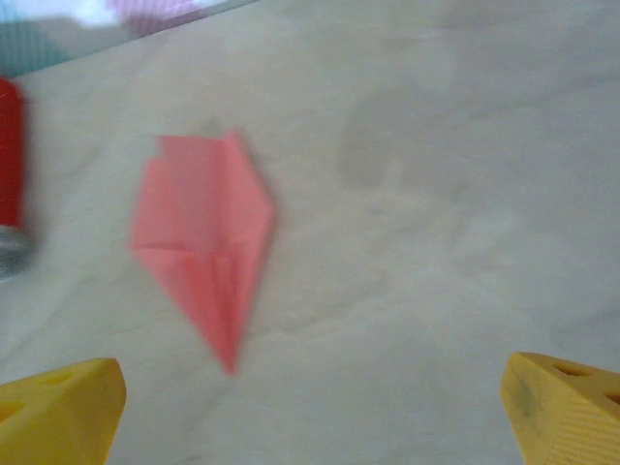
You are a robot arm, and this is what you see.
Assess if point [465, 365] is at a larger distance from the camera than point [95, 294]. (Y/N)
Answer: N.
Estimate the true distance between the paper plane located at [208, 242] and point [367, 331].
Answer: 149mm.
How far back from the lens is the paper plane located at [208, 242]?
Answer: 322mm.
